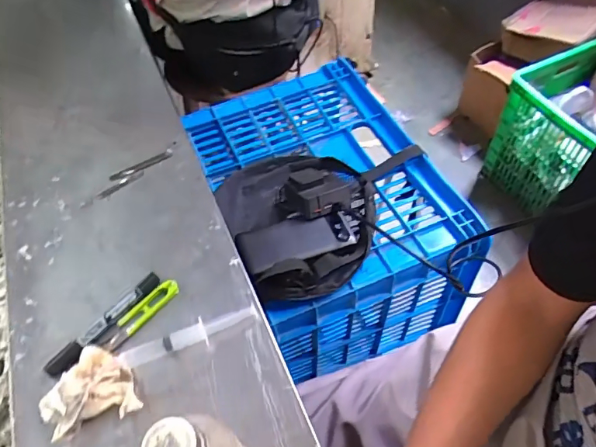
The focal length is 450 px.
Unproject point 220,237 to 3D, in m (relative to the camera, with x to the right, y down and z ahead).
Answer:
(-0.090, 0.016, 0.524)

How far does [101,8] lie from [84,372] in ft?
2.178

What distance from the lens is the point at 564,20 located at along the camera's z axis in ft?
4.414

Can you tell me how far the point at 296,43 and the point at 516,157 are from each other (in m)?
0.829

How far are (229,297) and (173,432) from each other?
23.9 centimetres

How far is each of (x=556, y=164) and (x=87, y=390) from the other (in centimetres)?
126.2

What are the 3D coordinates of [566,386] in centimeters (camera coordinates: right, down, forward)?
(23.9, 14.6, 40.2)

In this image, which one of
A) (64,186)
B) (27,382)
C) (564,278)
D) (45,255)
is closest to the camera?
(564,278)

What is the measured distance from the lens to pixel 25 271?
502 millimetres

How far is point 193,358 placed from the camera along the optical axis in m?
0.441

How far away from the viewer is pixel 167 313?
0.457 m

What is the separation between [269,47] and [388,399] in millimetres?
642

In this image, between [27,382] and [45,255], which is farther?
[45,255]

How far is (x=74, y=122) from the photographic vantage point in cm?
65.5

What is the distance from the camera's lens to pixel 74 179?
594 millimetres

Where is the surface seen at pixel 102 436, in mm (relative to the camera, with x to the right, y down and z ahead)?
(-171, 187, 394)

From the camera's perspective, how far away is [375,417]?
0.514 m

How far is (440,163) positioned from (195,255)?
1307mm

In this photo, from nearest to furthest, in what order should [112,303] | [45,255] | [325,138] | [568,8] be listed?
[112,303] < [45,255] < [325,138] < [568,8]

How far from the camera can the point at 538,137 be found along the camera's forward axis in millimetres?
1255

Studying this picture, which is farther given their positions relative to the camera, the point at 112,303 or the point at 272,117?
the point at 272,117

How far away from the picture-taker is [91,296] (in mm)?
478

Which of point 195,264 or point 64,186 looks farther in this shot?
point 64,186
